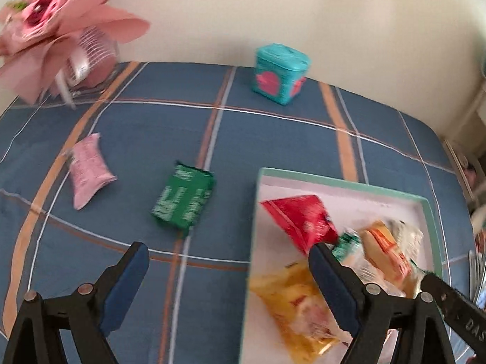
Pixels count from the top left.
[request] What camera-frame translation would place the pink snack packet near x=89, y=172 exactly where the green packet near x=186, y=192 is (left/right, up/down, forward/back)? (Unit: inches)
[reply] 4.7in to the right / 0.9in down / 0.4in forward
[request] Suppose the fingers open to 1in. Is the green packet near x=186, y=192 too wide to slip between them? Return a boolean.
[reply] True
